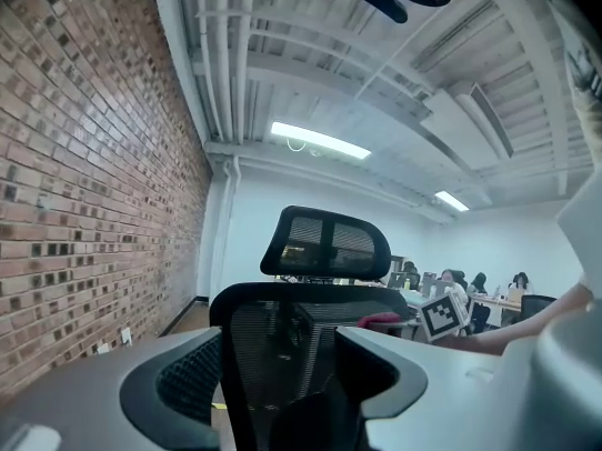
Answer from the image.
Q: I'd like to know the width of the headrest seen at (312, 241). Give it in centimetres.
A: 17.0cm wide.
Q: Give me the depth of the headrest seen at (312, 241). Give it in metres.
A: It's about 0.398m away.
